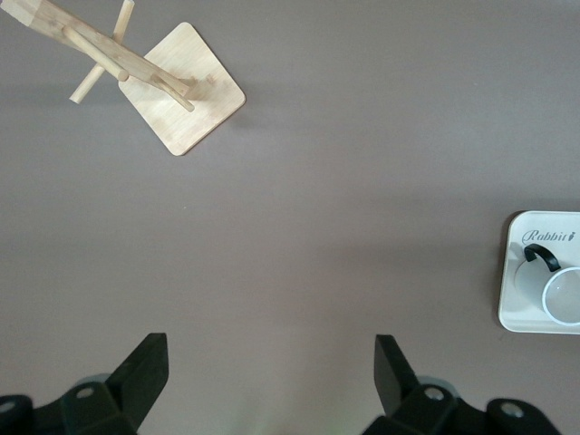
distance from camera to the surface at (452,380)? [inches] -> 26.0 inches
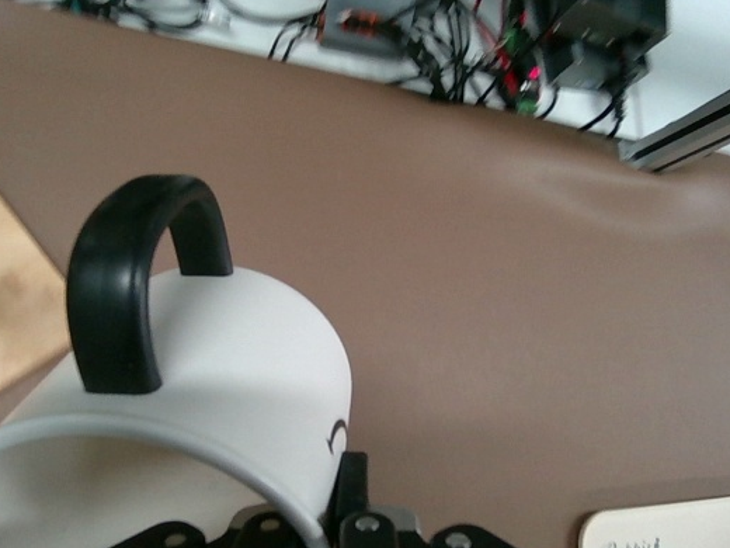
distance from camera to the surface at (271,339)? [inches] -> 5.6 inches
